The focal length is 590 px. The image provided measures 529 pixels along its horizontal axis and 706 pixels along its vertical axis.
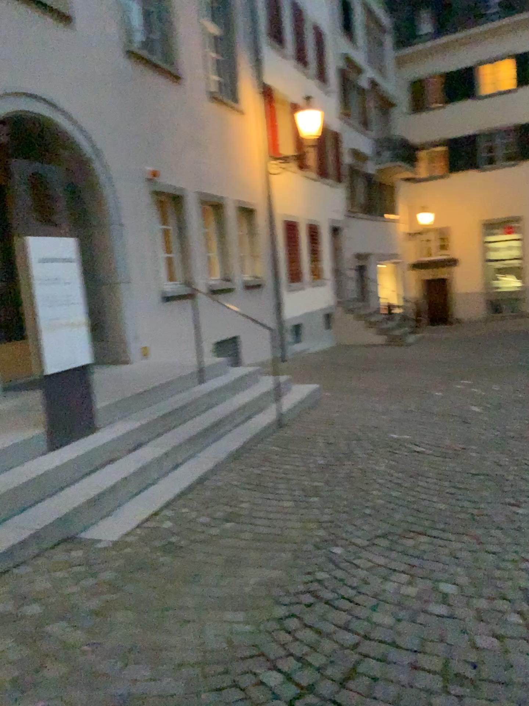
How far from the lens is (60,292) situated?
13.9ft

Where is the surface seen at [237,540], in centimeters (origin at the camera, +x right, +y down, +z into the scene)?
(-15, 111, 334)

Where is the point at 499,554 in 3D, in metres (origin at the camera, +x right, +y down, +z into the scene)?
(1.24, 1.10, 3.09)

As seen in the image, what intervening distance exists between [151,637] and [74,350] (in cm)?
235

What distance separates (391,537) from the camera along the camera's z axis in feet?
10.9

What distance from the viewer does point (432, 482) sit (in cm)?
419

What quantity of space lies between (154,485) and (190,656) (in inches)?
76.8

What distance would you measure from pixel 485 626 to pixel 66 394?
3.06 metres

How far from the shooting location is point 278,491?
413 centimetres

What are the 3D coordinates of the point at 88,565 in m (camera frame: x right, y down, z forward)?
(-0.91, 1.14, 3.06)

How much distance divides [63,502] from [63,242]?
186 centimetres

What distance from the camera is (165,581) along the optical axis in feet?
9.42

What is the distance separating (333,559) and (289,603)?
19.4 inches

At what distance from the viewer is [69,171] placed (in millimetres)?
4457

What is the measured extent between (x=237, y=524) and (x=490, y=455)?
2315mm

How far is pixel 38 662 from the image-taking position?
222 cm

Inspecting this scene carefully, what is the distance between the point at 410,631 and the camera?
2406 millimetres

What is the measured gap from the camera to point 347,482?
4254 millimetres
